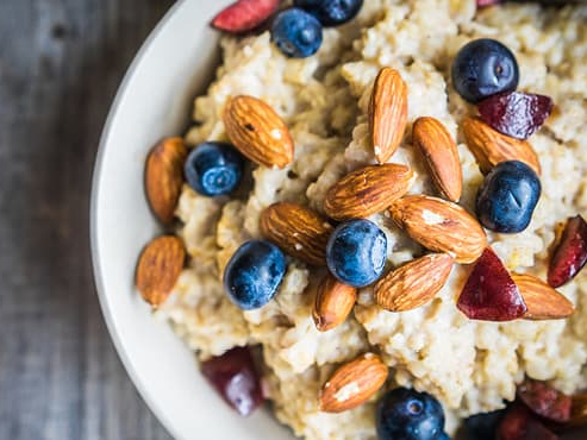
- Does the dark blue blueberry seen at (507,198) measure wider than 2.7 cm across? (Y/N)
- N
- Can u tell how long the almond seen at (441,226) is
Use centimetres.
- about 2.3 cm
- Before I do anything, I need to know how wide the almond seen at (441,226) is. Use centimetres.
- about 1.1 cm
